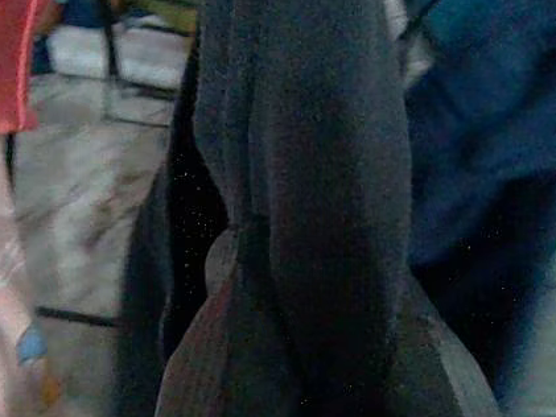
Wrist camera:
range to the spot at (312, 186) (meters)	0.061
the spot at (243, 268) depth value (meters)	0.064
deeper object, the spot at (241, 103) vs the spot at (25, 346)	spot at (25, 346)
depth of the spot at (23, 337) (meters)	0.499
depth to the spot at (321, 230) (meters)	0.061
sensor-to-spot at (86, 202) distance (meters)	1.167
est. distance the spot at (312, 186) to the spot at (241, 103) (meters)	0.019
point-to-point distance the spot at (243, 268)–the spot at (86, 202) (meters)	1.180
